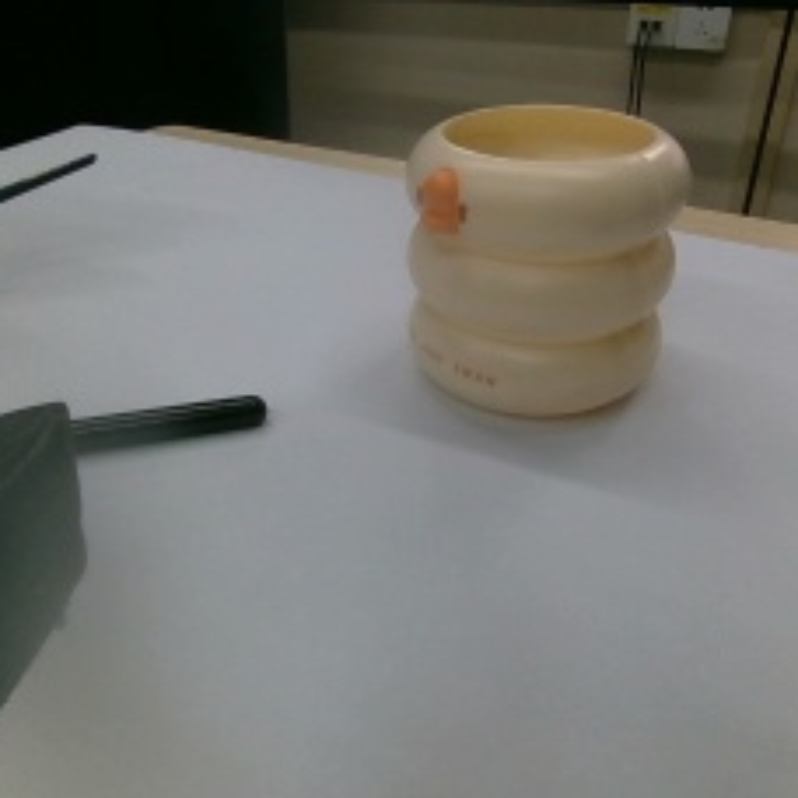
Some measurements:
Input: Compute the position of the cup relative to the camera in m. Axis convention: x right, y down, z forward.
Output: (0.054, -0.061, 0.243)
